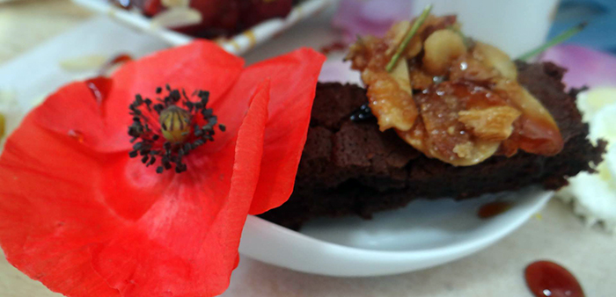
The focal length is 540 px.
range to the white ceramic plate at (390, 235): 136 mm
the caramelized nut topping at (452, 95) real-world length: 52 mm
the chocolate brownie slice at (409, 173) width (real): 30 mm
